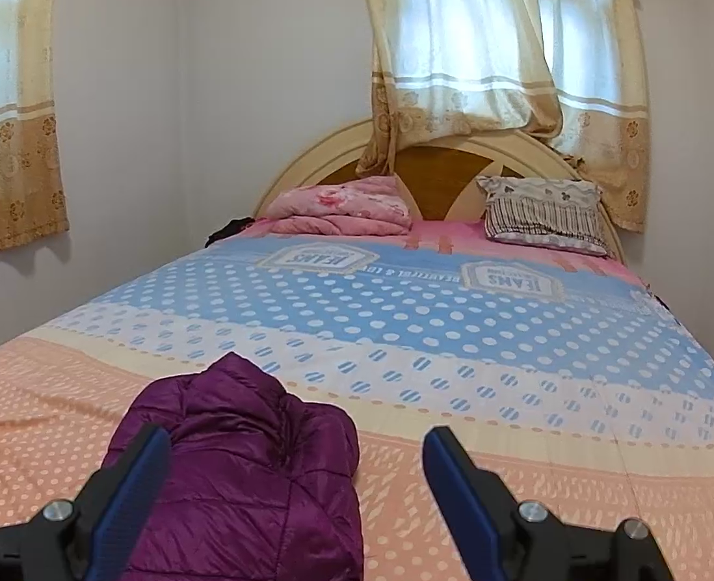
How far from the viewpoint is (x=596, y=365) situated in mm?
624

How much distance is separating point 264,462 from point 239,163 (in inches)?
82.16

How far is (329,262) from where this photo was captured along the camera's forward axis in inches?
45.04

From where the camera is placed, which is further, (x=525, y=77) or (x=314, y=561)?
(x=525, y=77)

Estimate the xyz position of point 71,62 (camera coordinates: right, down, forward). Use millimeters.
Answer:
(-1214, -1080, 1231)

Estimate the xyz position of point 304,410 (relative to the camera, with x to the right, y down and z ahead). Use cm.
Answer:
(-5.3, 12.4, 39.7)

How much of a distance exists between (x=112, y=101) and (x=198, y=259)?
1.143m

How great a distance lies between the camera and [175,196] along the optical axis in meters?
2.120

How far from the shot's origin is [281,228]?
1.524 metres

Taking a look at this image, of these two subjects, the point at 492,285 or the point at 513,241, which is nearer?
the point at 492,285

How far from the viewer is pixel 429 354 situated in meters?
0.655

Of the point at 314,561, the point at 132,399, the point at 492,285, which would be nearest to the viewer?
the point at 314,561

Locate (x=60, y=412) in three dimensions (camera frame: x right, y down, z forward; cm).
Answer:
(-40.7, 16.7, 42.2)

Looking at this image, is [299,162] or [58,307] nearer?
[58,307]

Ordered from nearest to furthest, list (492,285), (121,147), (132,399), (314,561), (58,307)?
(314,561)
(132,399)
(492,285)
(58,307)
(121,147)

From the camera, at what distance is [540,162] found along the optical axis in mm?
1627

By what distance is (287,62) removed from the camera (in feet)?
6.067

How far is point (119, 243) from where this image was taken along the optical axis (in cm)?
174.5

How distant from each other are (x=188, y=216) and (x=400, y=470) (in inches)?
88.55

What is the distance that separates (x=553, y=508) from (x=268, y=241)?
1266mm

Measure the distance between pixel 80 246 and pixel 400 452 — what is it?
174.1 cm

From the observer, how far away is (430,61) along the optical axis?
1605mm

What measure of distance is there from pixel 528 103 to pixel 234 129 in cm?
155.1
